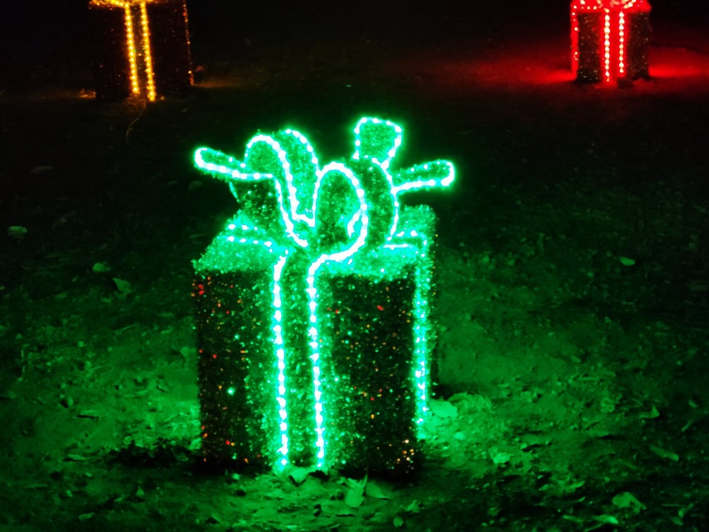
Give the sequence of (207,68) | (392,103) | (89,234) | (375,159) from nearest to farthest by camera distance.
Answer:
(375,159)
(89,234)
(392,103)
(207,68)

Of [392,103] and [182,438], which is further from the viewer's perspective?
[392,103]

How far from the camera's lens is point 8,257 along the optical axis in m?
6.28

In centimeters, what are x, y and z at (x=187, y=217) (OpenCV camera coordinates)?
(-119, -35, 694)

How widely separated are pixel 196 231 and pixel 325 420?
3301 millimetres

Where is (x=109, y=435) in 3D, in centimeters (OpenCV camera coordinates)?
(-105, 72, 414)

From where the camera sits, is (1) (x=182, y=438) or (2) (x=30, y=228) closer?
(1) (x=182, y=438)

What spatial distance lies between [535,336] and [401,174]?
1.69m

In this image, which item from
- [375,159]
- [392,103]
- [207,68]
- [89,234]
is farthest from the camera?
[207,68]

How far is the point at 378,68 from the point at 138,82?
287 centimetres

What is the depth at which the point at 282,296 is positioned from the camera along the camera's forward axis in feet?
11.5

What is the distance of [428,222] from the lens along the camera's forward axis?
3998mm

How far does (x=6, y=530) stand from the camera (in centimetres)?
348

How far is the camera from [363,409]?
3.58m

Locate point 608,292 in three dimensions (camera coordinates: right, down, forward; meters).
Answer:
(1.45, 0.15, 5.56)

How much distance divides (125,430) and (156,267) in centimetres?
202

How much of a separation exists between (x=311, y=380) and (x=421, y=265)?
638 mm

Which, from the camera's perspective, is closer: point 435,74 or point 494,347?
point 494,347

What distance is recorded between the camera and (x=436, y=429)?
4.15m

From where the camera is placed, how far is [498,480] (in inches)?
147

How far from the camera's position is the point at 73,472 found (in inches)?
152

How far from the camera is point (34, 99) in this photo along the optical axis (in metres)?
10.4

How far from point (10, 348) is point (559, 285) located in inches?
121
